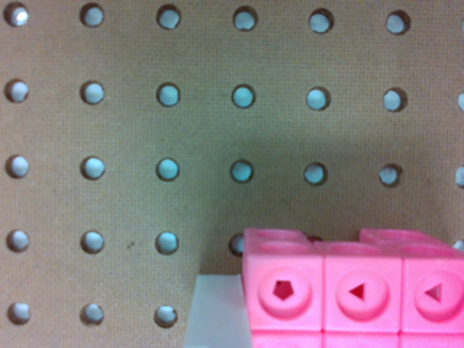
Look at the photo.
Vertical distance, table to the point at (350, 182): 0.00 metres.
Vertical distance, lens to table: 0.15 metres.
